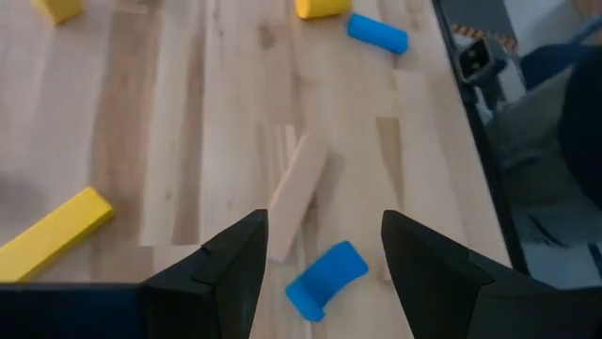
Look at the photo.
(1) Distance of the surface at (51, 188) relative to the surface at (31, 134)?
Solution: 5cm.
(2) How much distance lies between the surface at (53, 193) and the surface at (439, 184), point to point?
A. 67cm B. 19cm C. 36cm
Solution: C
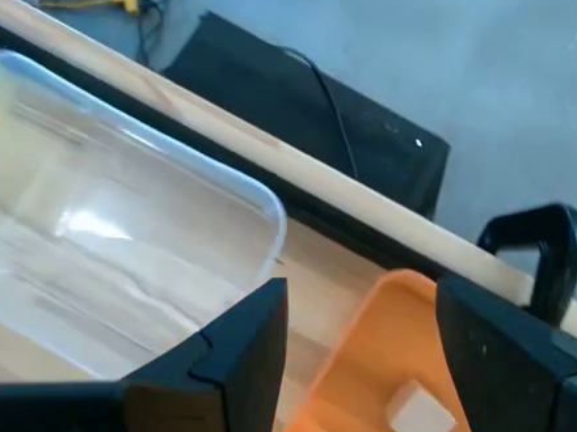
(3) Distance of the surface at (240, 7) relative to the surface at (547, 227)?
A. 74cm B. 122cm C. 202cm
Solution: B
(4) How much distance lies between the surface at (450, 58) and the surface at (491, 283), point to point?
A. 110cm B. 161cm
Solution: A
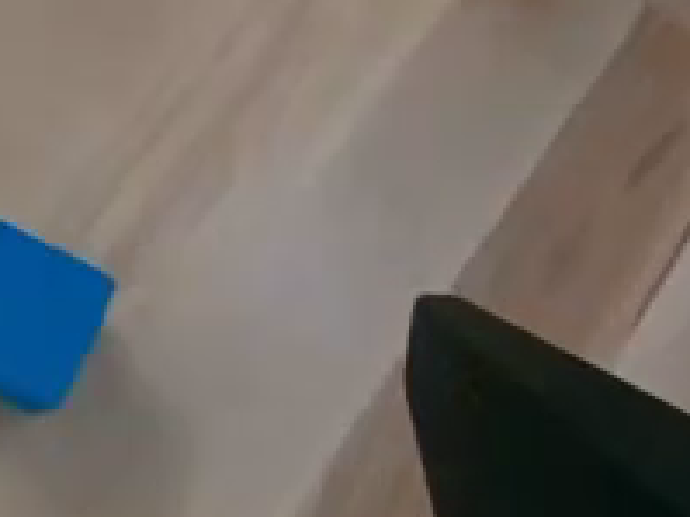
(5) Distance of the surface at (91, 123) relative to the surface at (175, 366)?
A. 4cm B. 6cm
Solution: B
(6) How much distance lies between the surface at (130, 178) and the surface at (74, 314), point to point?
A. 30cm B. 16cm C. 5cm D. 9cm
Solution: C
